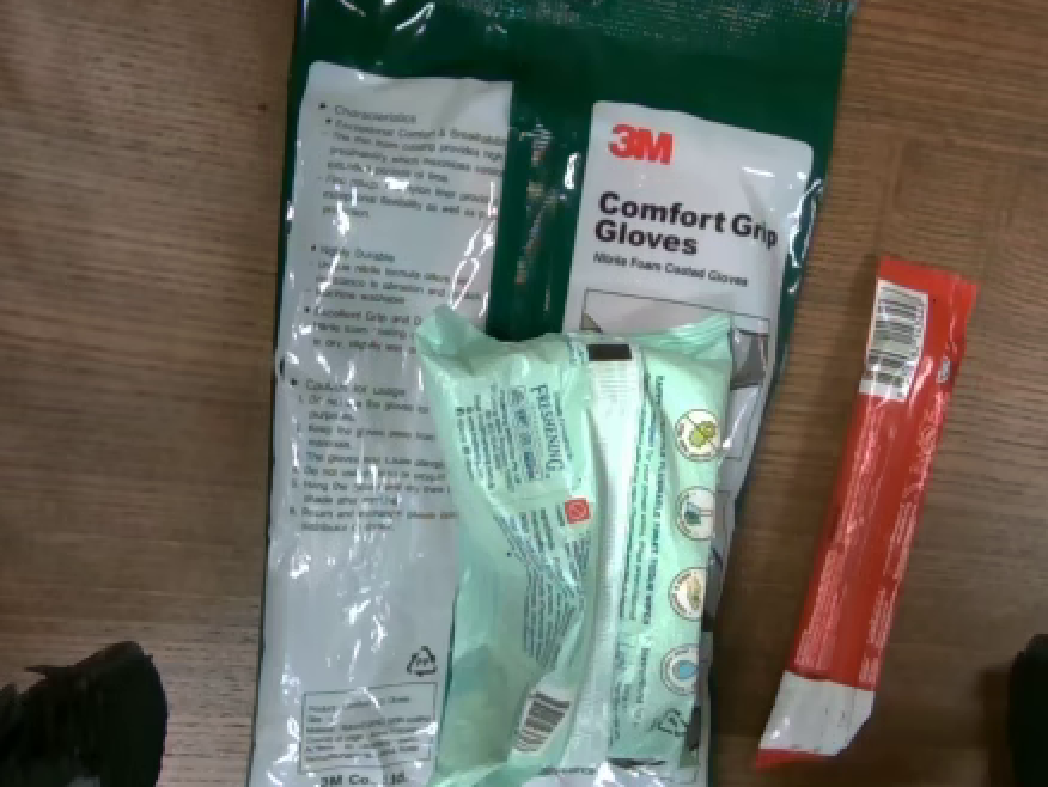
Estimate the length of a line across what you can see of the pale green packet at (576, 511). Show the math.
True size ~ 10.8 cm
Endpoints: (574, 336), (580, 764)
Size in pixels = sqrt((580 - 574)**2 + (764 - 336)**2) = 428 px
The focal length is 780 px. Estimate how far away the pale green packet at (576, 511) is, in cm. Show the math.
Distance = focal length * true size / size in pixels = 780 * 10.8 / 428 = 19.7 cm
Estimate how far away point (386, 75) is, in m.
0.189
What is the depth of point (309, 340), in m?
0.191
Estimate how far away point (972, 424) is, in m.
0.235
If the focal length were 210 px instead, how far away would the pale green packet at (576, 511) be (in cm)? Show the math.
Distance = focal length * true size / size in pixels = 210 * 10.8 / 428 = 5.3 cm
